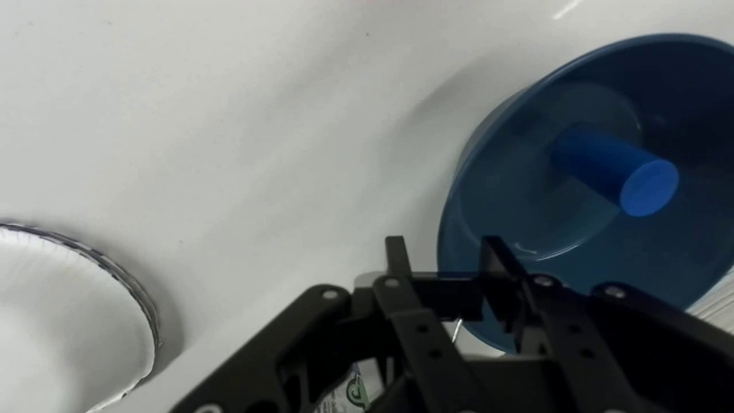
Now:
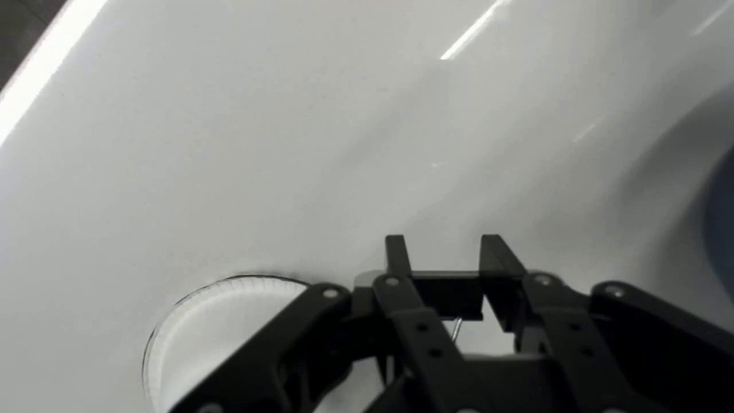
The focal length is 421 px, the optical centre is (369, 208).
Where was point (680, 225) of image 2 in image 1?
[429, 188]
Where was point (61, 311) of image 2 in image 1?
out of view
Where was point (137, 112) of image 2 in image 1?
out of view
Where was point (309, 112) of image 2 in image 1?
[10, 41]
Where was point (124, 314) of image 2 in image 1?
out of view
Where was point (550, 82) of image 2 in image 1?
[294, 35]
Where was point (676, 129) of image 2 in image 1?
[424, 97]
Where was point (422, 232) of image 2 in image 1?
[172, 183]
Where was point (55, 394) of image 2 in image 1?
out of view
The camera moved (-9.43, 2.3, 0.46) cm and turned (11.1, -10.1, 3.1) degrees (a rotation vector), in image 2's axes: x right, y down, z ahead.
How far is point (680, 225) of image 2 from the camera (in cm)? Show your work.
Match in image 1: (429, 188)
Lens distortion: small
Corrected for the turn = (429, 188) rotated by (-11.1, 10.1, -3.1) degrees = (510, 266)
Shift in x = 510 - 680 = -170 px
Pixels from centre = 510 - 369 = 141 px
Depth = (focal length · move right - pixels from centre · move ahead) / shift = (421 · (-9.43) - 141 · 0.46) / (-170) = (-3970.03 - 64.86) / (-170) = -4034.89 / (-170) = 23.7 cm
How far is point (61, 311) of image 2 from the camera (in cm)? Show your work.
Match in image 1: out of view, so can't triangulate
Depth by eye ≈ 24.7 cm
